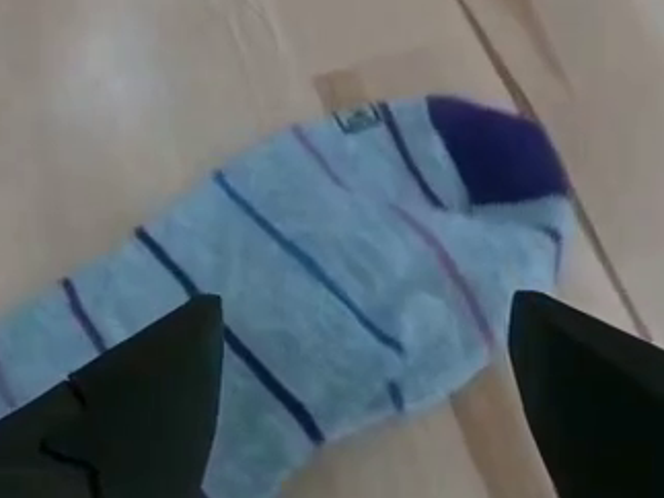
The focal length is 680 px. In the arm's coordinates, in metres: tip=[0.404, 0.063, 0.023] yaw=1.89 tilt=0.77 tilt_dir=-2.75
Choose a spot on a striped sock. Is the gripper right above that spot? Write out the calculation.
Striped sock: pixel (284, 311)
Going straight down, the gripper lands at: (380, 364)
Error right in the picture ≈ -0.019 m
Error up in the picture ≈ 0.010 m
Picture right, in the arm's axes = (cos(yaw), sin(yaw)) = (cos(1.89), sin(1.89)) = (-0.314, 0.949)
Picture up, in the arm's axes = (-sin(yaw), cos(yaw)) = (-0.949, -0.314)
Move = error right × picture right + error up × picture up = -0.019 × (-0.314, 0.949) + 0.010 × (-0.949, -0.314) = (-0.004, -0.021) m
Goal = tip + move = (0.404, 0.063) + (-0.004, -0.021) = (0.400, 0.042) m
Length of the move = √((-0.004)² + (-0.021)²) = 0.021 m
Lined up (within 0.02 m)? 0.021 ≥ 0.02, so no
